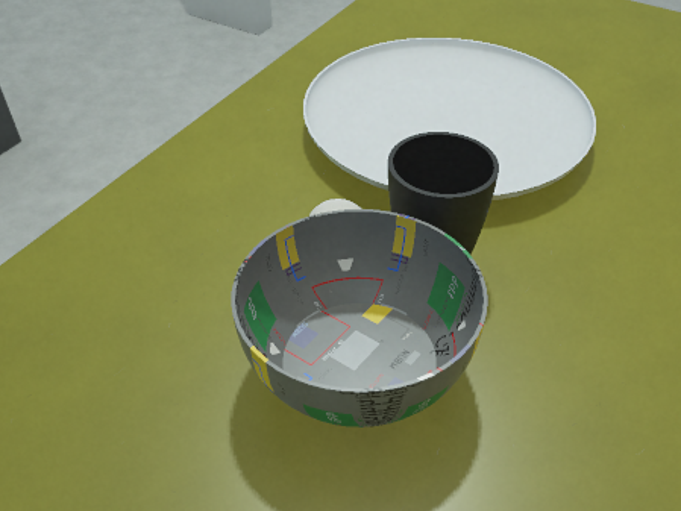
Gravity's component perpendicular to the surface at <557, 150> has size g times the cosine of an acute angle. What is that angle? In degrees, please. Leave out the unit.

15

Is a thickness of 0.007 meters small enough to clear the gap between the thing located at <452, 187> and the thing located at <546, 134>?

yes

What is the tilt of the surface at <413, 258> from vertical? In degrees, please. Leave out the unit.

15

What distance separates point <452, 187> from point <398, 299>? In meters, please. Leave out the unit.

0.083

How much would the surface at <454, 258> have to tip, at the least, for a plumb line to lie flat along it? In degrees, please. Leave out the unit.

4

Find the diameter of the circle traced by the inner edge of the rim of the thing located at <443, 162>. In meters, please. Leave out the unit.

0.056

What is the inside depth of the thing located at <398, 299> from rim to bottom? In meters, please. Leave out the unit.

0.052

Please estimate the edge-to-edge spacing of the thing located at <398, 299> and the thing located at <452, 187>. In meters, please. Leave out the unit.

0.007

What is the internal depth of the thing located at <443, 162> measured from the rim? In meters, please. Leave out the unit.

0.067

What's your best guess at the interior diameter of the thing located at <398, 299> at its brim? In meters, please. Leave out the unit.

0.119

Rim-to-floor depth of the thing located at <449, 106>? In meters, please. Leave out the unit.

0.017

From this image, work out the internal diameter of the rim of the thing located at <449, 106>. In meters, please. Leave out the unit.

0.212

